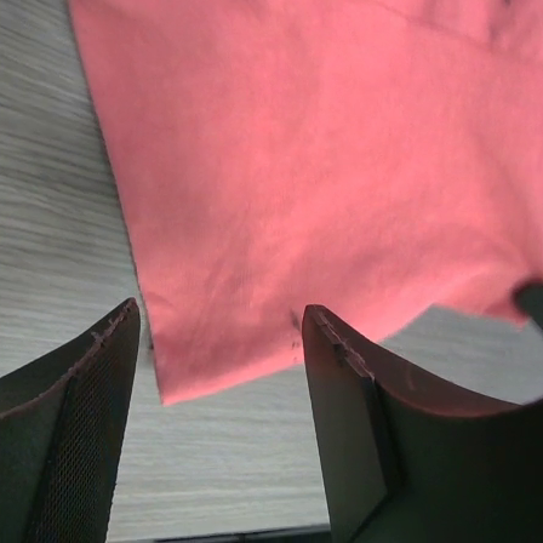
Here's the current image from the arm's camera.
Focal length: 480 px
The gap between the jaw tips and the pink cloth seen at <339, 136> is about 3.4 inches.
